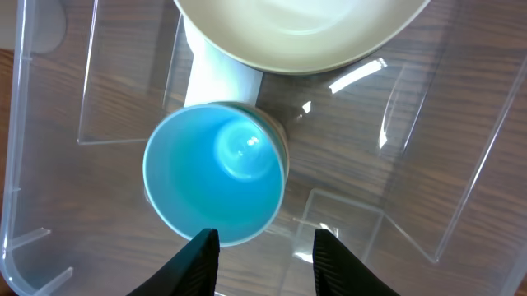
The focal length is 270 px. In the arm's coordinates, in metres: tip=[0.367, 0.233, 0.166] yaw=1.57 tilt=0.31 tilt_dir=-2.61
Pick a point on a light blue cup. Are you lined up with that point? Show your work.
Light blue cup: pixel (215, 164)
Spot straight below the gripper: (290, 155)
Gap right in the image ~ -0.055 m
Gap up in the image ~ 0.004 m
Image right, in the arm's axes = (cos(yaw), sin(yaw)) = (cos(1.57), sin(1.57)) = (0.001, 1.000)
Image up, in the arm's axes = (-sin(yaw), cos(yaw)) = (-1.000, 0.001)
Move = gap right * image right + gap up * image up = -0.055 * (0.001, 1.000) + 0.004 * (-1.000, 0.001) = (-0.004, -0.055) m
Goal = tip + move = (0.367, 0.233) + (-0.004, -0.055) = (0.363, 0.178) m
Length of the move = sqrt((-0.004)**2 + (-0.055)**2) = 0.055 m
Lined up (within 0.02 m)? 0.055 >= 0.02, so no
